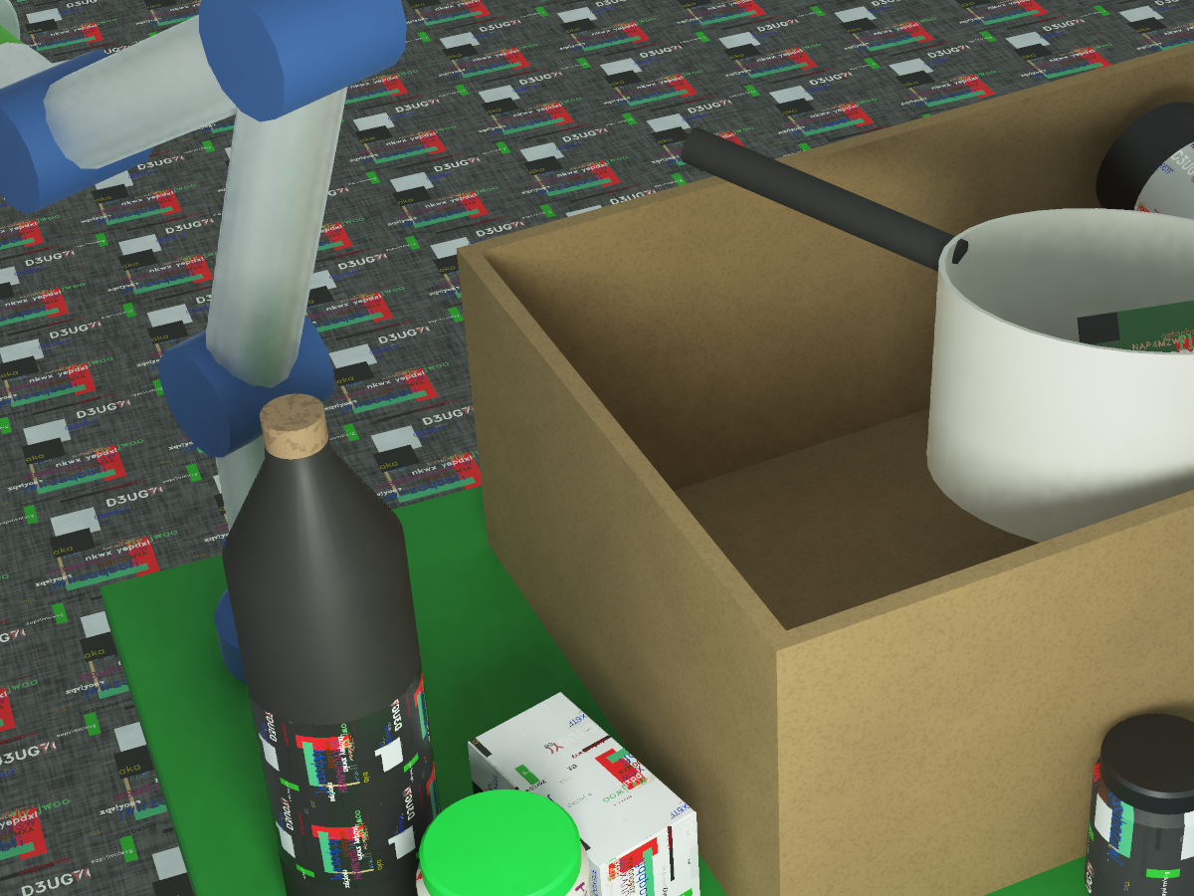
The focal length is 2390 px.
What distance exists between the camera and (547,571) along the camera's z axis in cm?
141.0

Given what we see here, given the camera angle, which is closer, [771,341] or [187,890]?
[771,341]

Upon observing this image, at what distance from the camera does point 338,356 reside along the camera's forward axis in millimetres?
3382

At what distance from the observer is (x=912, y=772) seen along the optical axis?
117.9cm

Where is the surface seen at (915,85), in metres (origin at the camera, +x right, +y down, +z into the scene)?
(0.525, -0.597, 3.932)

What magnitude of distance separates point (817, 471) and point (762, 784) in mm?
426

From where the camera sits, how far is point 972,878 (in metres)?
1.246

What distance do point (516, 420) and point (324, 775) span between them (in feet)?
0.909

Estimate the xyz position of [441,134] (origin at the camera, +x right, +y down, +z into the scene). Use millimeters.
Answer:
(-253, -509, 3887)

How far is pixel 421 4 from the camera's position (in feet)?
14.037

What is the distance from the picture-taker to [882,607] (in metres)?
1.112

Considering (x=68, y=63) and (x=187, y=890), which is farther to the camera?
(x=187, y=890)

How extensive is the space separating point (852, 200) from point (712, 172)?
0.086 meters

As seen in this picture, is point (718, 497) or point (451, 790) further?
point (718, 497)

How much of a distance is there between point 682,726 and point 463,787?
15.6 centimetres

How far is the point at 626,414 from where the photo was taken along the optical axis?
4.916ft

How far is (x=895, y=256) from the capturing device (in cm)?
152.2
